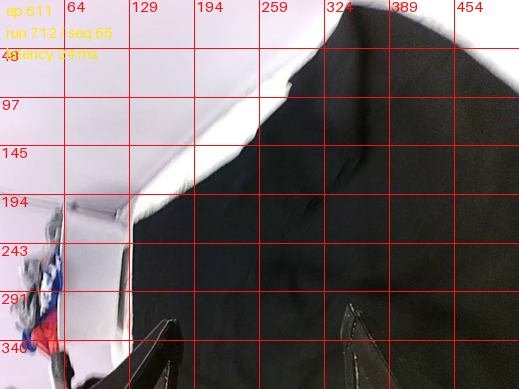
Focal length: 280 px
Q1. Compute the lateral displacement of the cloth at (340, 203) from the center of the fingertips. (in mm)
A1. Around 65 millimeters to the right.

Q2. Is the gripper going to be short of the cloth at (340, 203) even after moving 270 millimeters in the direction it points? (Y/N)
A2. N

